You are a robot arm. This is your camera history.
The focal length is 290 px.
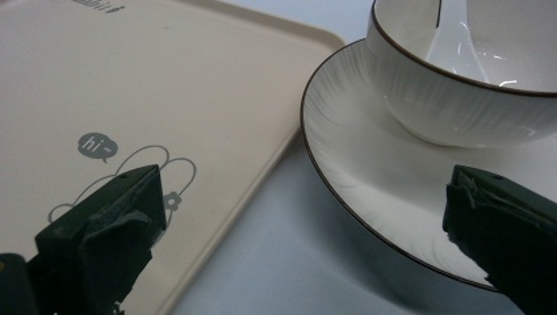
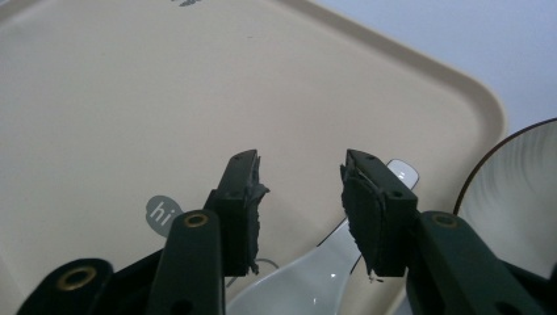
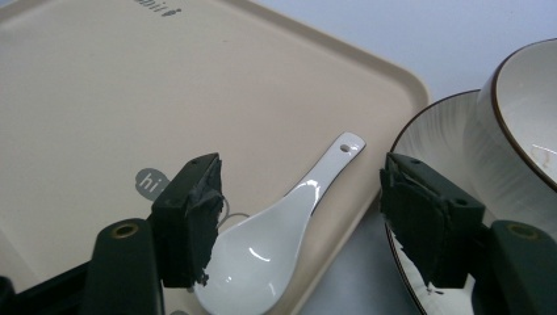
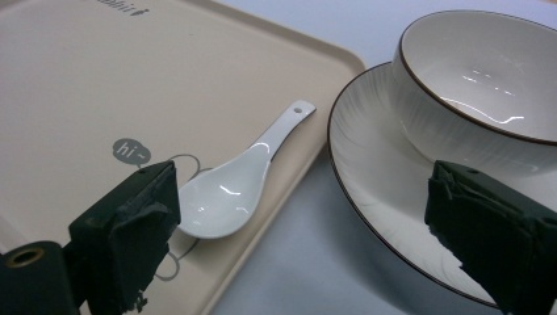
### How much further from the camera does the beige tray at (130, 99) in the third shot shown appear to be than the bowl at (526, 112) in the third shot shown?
2.6 inches

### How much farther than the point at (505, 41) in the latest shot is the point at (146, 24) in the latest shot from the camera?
4.2 inches

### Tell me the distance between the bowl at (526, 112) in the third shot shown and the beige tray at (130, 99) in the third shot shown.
10.3 inches

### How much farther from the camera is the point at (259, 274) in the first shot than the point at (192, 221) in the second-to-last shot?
2.7 inches

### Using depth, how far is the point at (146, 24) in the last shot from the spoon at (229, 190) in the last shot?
8.9 inches

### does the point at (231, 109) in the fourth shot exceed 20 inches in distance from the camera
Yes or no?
no

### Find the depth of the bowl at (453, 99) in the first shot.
4.6 inches

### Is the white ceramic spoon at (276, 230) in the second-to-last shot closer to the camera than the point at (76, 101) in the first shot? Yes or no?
yes

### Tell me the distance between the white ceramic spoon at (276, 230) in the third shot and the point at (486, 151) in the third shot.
4.1 inches

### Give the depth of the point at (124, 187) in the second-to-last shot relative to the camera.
7.2 inches

